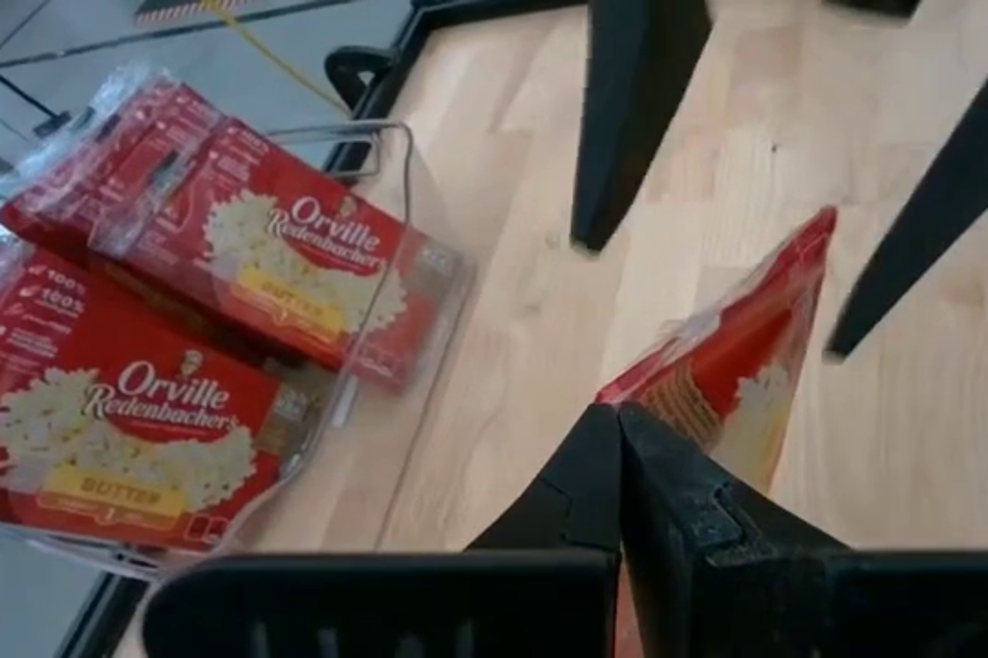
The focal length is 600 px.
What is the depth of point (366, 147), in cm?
51.2
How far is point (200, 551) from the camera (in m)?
0.318
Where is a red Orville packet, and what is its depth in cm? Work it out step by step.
Pixel: (138, 432)
Edges: (99, 537), (143, 307)
Apparent span = sqrt((143 - 99)^2 + (537 - 307)^2) = 234 px
Physical span ≈ 11.3 cm
Depth = focal length * physical span / apparent span = 600 * 11.3 / 234 = 29.0 cm
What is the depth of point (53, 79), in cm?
326.6
